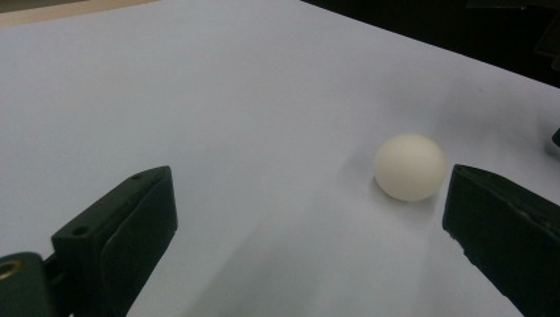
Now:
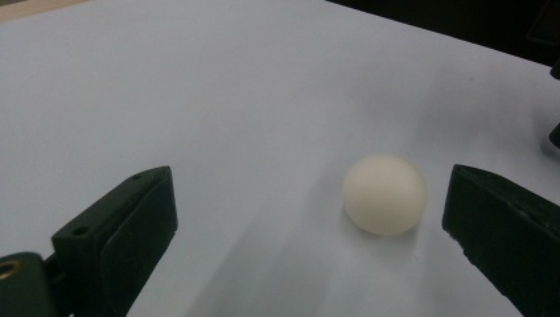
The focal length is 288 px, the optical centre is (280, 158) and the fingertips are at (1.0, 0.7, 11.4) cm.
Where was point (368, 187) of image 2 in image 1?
[399, 157]
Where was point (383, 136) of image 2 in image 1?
[404, 130]
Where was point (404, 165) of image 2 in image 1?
[429, 142]
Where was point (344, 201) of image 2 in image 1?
[374, 173]
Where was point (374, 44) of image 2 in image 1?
[392, 56]
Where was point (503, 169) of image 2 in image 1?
[510, 167]
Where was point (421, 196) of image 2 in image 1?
[442, 167]
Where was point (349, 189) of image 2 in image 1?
[380, 161]
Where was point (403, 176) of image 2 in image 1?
[428, 150]
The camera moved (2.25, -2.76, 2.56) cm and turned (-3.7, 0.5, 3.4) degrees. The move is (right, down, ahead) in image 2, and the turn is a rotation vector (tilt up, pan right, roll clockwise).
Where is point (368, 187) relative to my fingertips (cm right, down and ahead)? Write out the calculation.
Match in image 1: (399, 157)
Lens distortion: small
With the camera's turn undone = (399, 157) rotated by (3.7, -0.5, -3.4) degrees = (396, 131)
Parallax in y = 131 - 187 = -56 px
Pixels from centre = 131 - 158 = -27 px
Depth = (focal length · move down - pixels from centre · move ahead) / parallax = (288 · (-2.76) - (-27) · 2.56) / (-56) = (-794.88 - (-69.12)) / (-56) = -725.76 / (-56) = 13.0 cm
Right of the camera = (x - centre x) · depth / focal length = (368 - 280) · 13.0 / 288 = 4.0 cm
Down from the camera = (y - centre y) · depth / focal length = (187 - 158) · 13.0 / 288 = 1.3 cm
From the fingertips = (right, down, depth) - fingertips = (4.0, 1.3, 13.0) - (1.0, 0.7, 11.4) = (3.0, 0.6, 1.6) cm
Between the fingers? maybe
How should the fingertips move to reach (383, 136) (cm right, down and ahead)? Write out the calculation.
Match in image 1: (404, 130)
Lens distortion: small
With the camera's turn undone = (404, 130) rotated by (3.7, -0.5, -3.4) degrees = (400, 104)
Parallax in y = 104 - 136 = -32 px
Pixels from centre = 104 - 158 = -54 px
Depth = (focal length · move down - pixels from centre · move ahead) / parallax = (288 · (-2.76) - (-54) · 2.56) / (-32) = (-794.88 - (-138.24)) / (-32) = -656.64 / (-32) = 20.5 cm
Right of the camera = (x - centre x) · depth / focal length = (383 - 280) · 20.5 / 288 = 7.3 cm
Down from the camera = (y - centre y) · depth / focal length = (136 - 158) · 20.5 / 288 = -1.6 cm
From the fingertips = (right, down, depth) - fingertips = (7.3, -1.6, 20.5) - (1.0, 0.7, 11.4) = (6.3, -2.3, 9.1) cm
Between the fingers? no
